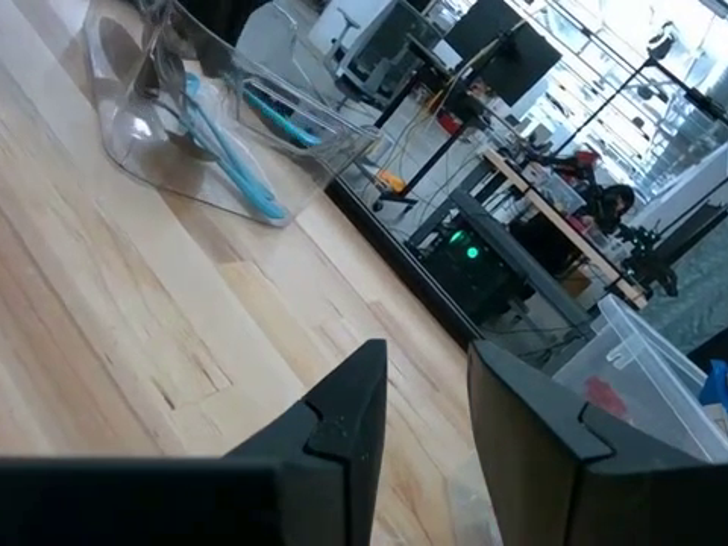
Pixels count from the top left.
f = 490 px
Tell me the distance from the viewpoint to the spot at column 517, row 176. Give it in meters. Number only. 2.94
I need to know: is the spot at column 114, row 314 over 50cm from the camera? No
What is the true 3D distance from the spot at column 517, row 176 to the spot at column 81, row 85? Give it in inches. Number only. 112
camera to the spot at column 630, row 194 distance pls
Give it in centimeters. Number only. 315
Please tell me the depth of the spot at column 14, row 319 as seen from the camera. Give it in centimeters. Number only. 20
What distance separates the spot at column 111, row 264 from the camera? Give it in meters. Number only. 0.25
